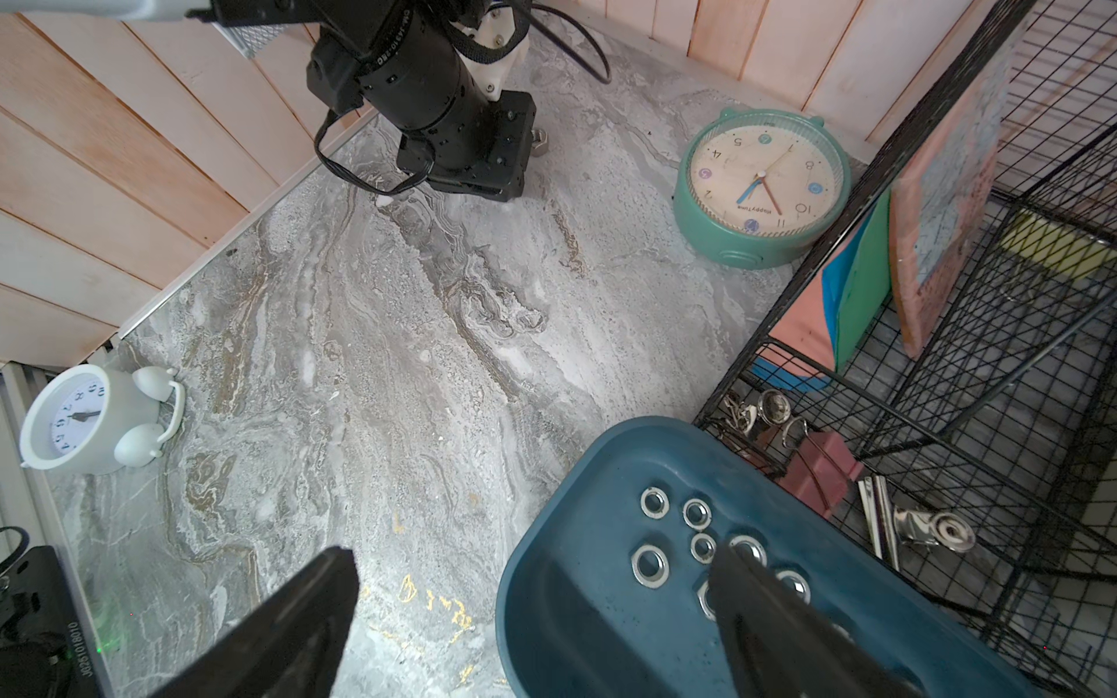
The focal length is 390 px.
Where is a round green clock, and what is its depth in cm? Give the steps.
Position in the image: (762, 190)
Endpoints: (749, 268), (775, 110)
Size in the image = sqrt((775 - 749)^2 + (268 - 110)^2) = 160 px
Real size ≈ 12.8 cm
Depth = focal length * real size / size in the image = 390 * 12.8 / 160 = 31.2 cm
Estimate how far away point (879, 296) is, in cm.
25.0
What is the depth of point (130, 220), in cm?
40.1
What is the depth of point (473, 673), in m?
0.260
